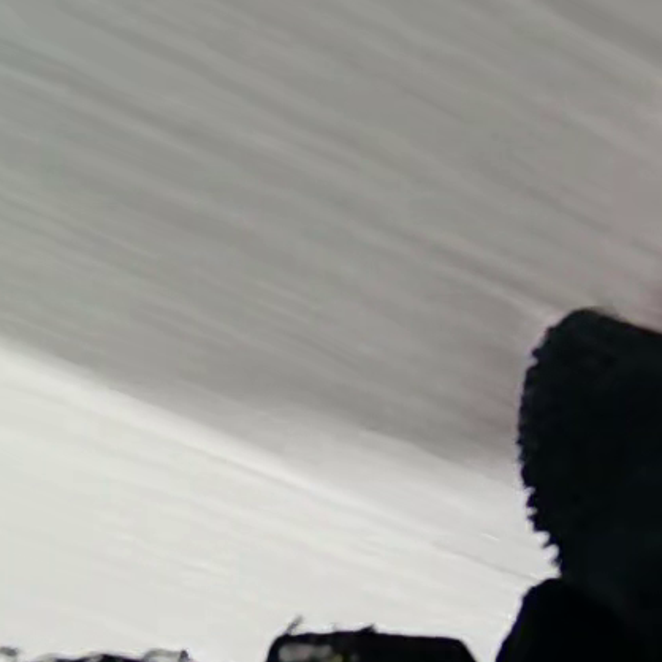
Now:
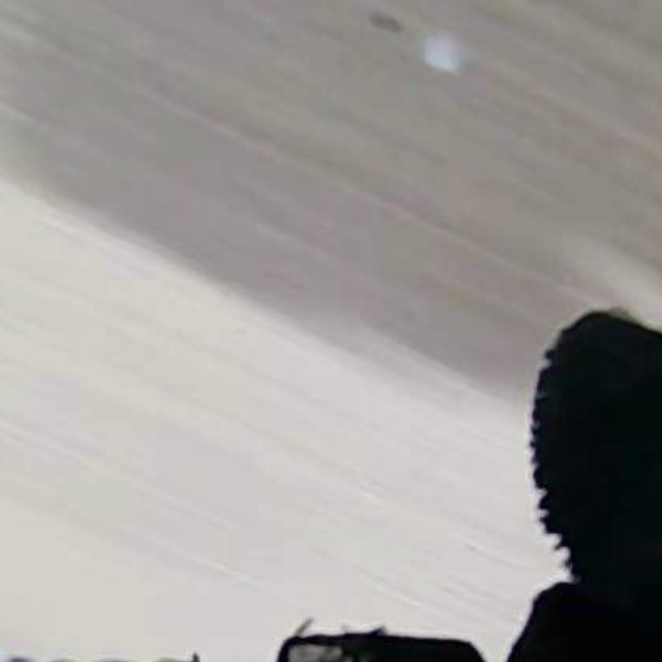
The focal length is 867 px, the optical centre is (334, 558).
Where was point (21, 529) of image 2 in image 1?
out of view
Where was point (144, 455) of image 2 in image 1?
out of view
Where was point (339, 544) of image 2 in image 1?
out of view
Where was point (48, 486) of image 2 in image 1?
out of view
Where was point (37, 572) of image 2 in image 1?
out of view
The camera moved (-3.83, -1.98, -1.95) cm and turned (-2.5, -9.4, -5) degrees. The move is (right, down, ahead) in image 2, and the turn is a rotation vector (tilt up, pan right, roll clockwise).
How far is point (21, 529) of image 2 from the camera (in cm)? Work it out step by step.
Match in image 1: out of view, so can't triangulate
Estimated depth: about 23.5 cm
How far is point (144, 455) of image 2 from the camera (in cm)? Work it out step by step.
Match in image 1: out of view, so can't triangulate
Estimated depth: about 17.8 cm
